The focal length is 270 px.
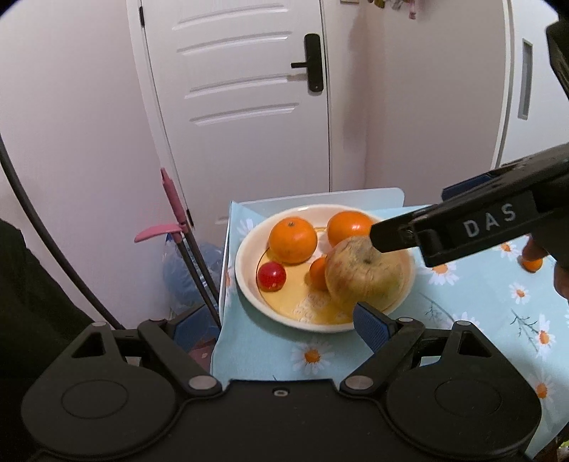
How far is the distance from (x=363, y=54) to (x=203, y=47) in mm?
696

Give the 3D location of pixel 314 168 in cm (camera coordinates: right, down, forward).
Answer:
(16.3, -38.7, 127.9)

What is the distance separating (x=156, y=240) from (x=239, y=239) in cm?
91.0

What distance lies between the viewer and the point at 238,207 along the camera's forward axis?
1.186 ft

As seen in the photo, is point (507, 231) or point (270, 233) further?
point (270, 233)

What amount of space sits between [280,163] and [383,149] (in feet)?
1.616

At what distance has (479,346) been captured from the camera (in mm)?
71

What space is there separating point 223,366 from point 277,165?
115.2 centimetres

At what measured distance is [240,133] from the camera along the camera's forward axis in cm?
113.5

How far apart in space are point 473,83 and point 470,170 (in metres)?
0.223

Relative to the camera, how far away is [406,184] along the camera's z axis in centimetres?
89.8

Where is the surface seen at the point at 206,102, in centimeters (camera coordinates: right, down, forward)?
(-33.2, -63.7, 102.2)

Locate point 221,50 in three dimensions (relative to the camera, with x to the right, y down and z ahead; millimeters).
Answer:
(-255, -827, 878)

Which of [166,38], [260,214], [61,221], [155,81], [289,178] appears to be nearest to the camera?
[260,214]

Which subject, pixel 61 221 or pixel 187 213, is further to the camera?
pixel 187 213

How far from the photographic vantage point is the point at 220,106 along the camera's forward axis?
104.3 centimetres

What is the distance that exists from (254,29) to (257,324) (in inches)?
44.87

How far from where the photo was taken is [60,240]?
490 mm

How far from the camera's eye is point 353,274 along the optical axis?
211 millimetres

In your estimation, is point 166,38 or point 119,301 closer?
point 119,301

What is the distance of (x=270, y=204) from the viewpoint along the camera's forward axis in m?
0.385

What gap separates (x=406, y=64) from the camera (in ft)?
2.163

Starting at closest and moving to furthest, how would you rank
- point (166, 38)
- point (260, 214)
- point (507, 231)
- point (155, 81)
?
point (507, 231), point (260, 214), point (166, 38), point (155, 81)
